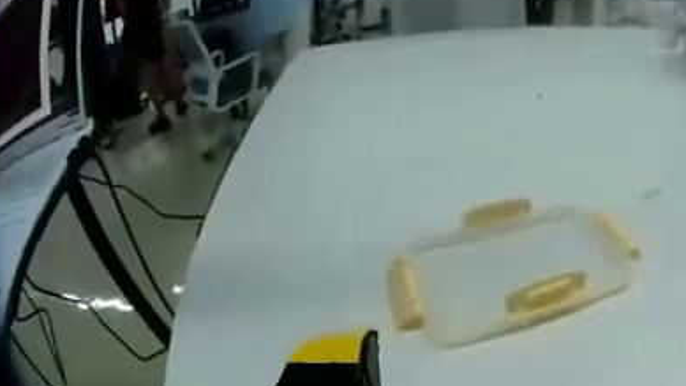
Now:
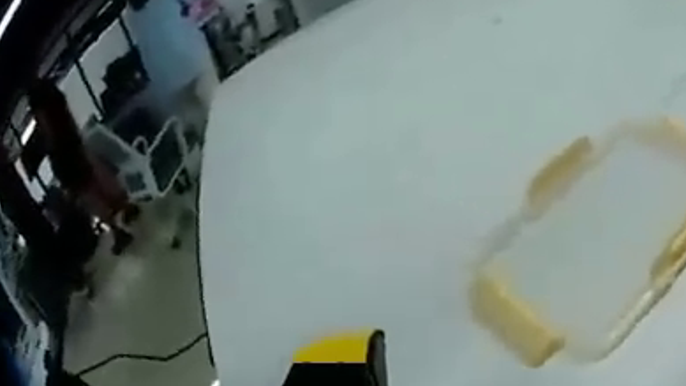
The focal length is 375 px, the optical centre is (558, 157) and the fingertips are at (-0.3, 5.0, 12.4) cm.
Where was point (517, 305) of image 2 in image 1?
[412, 286]
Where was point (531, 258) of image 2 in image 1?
[444, 263]
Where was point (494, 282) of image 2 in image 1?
[408, 266]
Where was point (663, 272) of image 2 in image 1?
[519, 311]
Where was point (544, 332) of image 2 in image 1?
[417, 309]
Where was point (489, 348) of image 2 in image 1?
[381, 303]
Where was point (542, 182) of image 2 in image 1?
[478, 216]
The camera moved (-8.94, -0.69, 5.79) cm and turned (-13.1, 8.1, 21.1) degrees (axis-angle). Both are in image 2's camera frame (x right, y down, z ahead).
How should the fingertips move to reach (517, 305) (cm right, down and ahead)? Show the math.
In image 1: (412, 286)
Lens distortion: large, but it mostly cancels out here
Corrected for the turn = (412, 286) rotated by (13.1, -8.1, -21.1) degrees = (402, 254)
Shift in x = 402 − 517 = -115 px
Pixels from centre = 402 − 558 = -156 px
Depth = (focal length × move right − pixels from centre × move ahead) / shift = (375 × (-8.94) − (-156) × 5.79) / (-115) = (-3352.5 − (-903.24)) / (-115) = -2449.26 / (-115) = 21.3 cm
Right of the camera ≈ -2.4 cm
Down from the camera ≈ 9.0 cm
Offset = (right, down, depth) − fingertips = (-2.4, 9.0, 21.3) − (-0.3, 5.0, 12.4) = (-2.1, 4.0, 8.9) cm
If I closed now, would that point be between the fingertips? no
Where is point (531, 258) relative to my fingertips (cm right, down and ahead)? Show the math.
In image 1: (444, 263)
Lens distortion: small
Corrected for the turn = (444, 263) rotated by (13.1, -8.1, -21.1) degrees = (423, 222)
Shift in x = 423 − 531 = -108 px
Pixels from centre = 423 − 558 = -135 px
Depth = (focal length × move right − pixels from centre × move ahead) / shift = (375 × (-8.94) − (-135) × 5.79) / (-108) = (-3352.5 − (-781.65)) / (-108) = -2570.85 / (-108) = 23.8 cm
Right of the camera ≈ -1.7 cm
Down from the camera ≈ 6.6 cm
Offset = (right, down, depth) − fingertips = (-1.7, 6.6, 23.8) − (-0.3, 5.0, 12.4) = (-1.4, 1.6, 11.4) cm
If I closed now, would that point be between the fingertips? no
